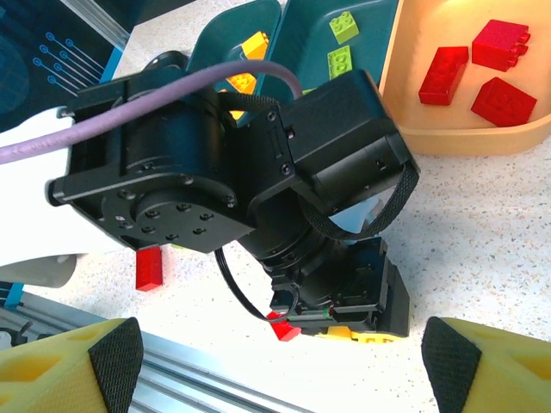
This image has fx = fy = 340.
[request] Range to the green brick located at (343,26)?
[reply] 47.4 centimeters
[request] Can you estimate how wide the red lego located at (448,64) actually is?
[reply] 3.6 centimeters
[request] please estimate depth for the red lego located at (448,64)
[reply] 36.8 centimeters
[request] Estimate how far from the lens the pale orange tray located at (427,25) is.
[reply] 42.1 centimeters
